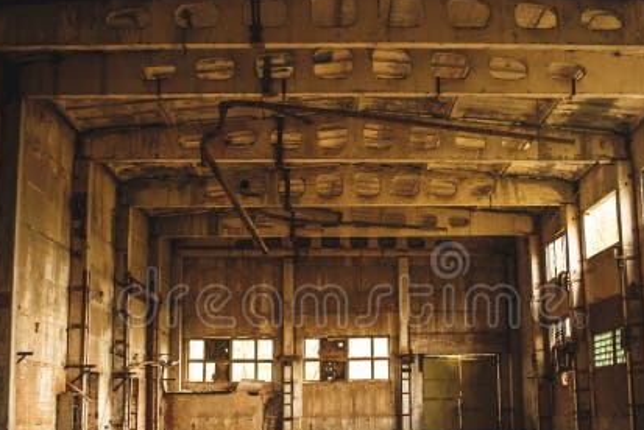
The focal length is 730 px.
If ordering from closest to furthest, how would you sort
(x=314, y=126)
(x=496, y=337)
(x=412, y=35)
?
1. (x=412, y=35)
2. (x=314, y=126)
3. (x=496, y=337)

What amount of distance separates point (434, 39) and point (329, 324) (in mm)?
13973

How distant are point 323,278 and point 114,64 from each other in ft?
40.7

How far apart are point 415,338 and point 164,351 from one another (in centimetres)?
797

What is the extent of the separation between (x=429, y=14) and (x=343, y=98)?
3.98 meters

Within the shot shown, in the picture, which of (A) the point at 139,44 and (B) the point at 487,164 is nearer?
(A) the point at 139,44

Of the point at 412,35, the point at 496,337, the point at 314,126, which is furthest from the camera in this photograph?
the point at 496,337

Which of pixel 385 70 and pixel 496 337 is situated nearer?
pixel 385 70

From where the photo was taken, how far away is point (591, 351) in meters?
17.4

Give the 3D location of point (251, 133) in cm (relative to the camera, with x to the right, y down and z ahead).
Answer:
(-145, -168, 1561)

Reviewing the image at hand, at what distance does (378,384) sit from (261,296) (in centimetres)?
474

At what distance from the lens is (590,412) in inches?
687

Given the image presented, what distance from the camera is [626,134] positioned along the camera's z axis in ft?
51.9

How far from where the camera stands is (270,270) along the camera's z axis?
2410 cm

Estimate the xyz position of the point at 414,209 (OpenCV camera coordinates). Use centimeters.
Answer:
(270, -14, 2147)

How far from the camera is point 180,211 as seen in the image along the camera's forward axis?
21.9m

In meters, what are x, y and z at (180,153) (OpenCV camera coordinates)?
(-3.04, -1.29, 16.16)

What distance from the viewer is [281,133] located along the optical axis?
15.3m

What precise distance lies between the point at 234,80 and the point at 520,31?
15.9 feet

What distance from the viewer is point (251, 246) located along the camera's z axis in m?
24.0

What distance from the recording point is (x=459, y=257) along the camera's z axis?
24.2 metres

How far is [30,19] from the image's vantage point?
11540 mm

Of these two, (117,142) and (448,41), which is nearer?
(448,41)
